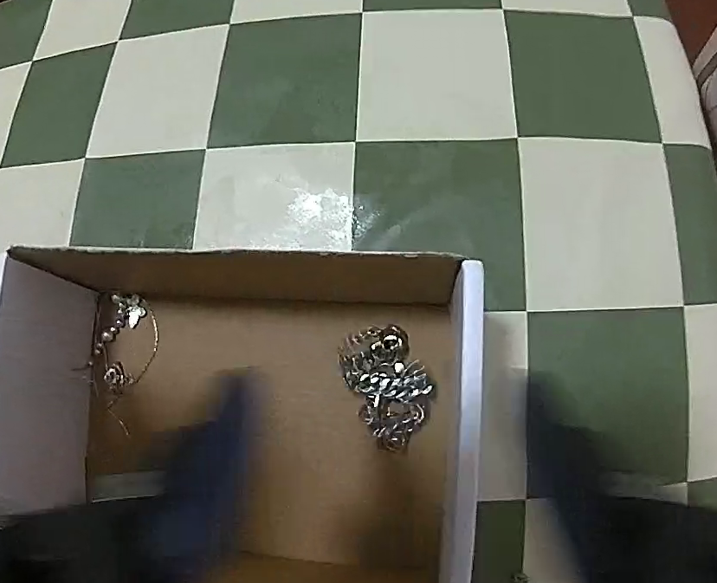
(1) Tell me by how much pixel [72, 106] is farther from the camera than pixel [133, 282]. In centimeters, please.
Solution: 5.8 cm.
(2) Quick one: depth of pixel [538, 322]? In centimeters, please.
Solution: 21.7 cm.
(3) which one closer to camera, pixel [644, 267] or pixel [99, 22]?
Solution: Pixel [644, 267].
